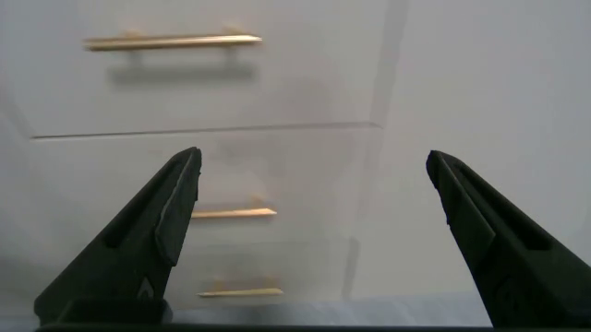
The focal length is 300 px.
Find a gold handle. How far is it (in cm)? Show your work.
Pixel: (127, 42)
Opposite edges: (84, 45), (260, 38)
Apparent span = sqrt((260 - 84)^2 + (45 - 38)^2) = 176 px
Physical span ≈ 15.1 cm
Distance from the camera = focal length * physical span / apparent span = 300 * 15.1 / 176 = 25.7 cm
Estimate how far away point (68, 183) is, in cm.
38.3
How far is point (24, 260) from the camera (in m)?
0.500
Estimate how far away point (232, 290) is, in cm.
61.4
